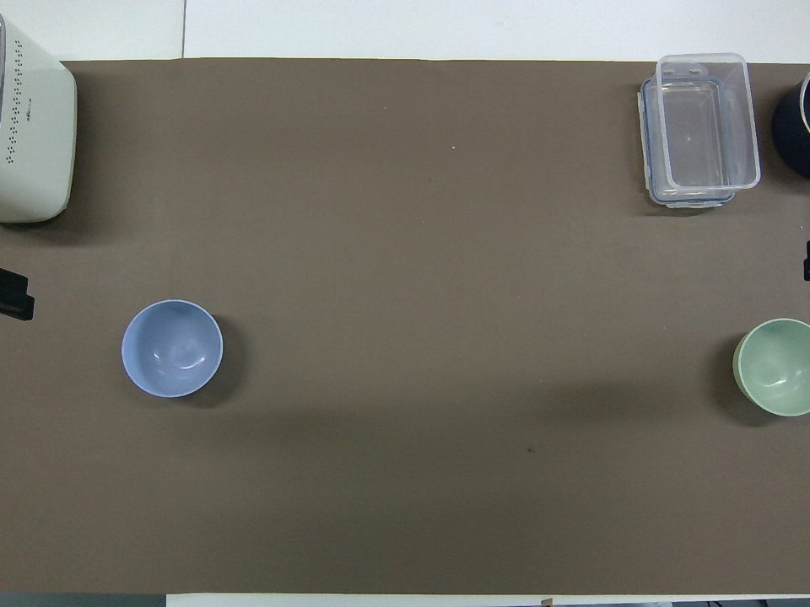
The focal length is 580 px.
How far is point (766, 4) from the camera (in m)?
0.92
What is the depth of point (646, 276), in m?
0.86
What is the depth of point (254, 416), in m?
0.84
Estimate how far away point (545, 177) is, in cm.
88.1
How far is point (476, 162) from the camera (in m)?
0.88
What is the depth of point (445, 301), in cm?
85.7
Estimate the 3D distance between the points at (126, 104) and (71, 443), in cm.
51.8
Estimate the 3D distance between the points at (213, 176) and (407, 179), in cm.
29.6
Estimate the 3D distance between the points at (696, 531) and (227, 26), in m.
1.03
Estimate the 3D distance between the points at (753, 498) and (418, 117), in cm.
74.3
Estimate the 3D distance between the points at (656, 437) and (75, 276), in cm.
89.3
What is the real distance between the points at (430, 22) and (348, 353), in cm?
53.7
